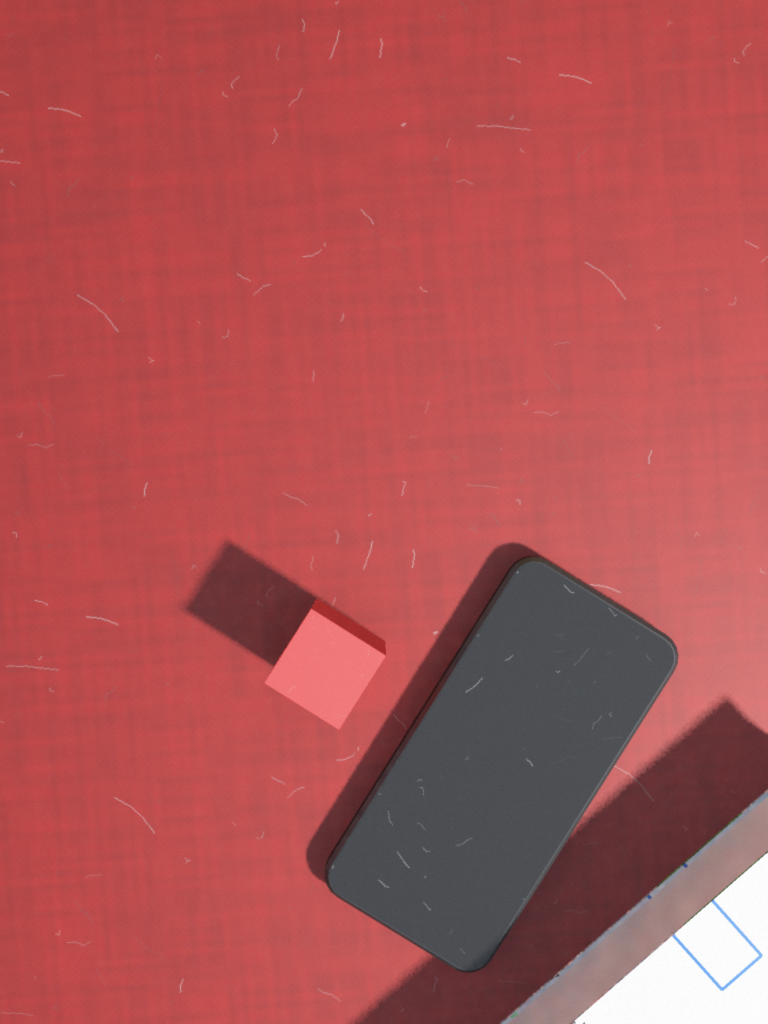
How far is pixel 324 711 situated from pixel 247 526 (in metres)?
0.073

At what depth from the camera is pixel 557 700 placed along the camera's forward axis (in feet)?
1.148

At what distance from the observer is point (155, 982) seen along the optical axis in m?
0.361

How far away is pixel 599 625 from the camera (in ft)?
1.145

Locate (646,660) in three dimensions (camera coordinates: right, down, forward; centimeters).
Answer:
(9.3, 5.3, 34.9)

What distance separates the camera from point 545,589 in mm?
348

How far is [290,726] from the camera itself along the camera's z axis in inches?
14.11

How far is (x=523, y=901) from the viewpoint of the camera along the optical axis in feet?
1.155

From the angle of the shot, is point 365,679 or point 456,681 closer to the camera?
point 365,679

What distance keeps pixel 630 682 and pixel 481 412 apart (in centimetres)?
11.0

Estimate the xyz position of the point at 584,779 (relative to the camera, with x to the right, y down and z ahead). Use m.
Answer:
(0.071, 0.095, 0.351)

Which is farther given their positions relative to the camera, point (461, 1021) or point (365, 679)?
point (461, 1021)

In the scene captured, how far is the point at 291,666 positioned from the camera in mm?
328

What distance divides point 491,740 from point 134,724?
12.9 cm

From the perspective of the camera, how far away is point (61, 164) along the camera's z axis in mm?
352

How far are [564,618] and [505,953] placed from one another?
0.126 metres

